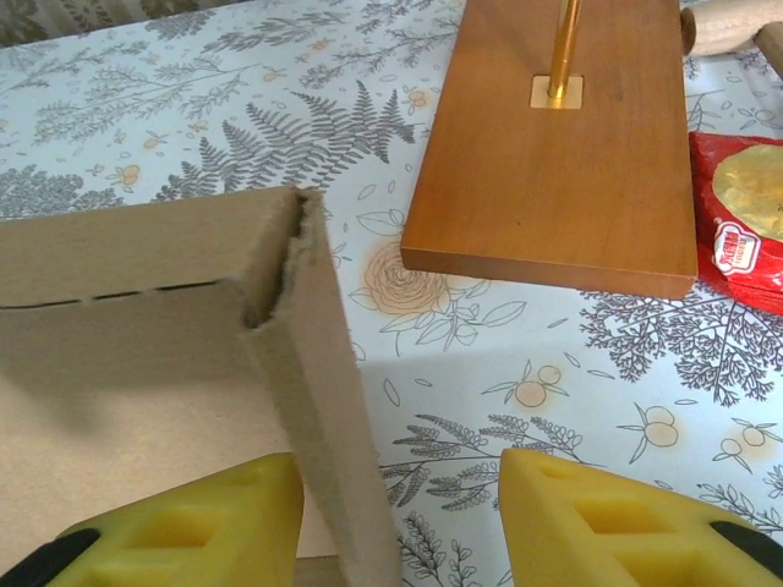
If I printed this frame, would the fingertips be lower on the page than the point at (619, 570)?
no
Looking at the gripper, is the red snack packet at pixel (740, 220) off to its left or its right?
right
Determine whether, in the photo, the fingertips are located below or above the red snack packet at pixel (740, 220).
below
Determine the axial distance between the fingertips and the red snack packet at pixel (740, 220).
about 0.108 m
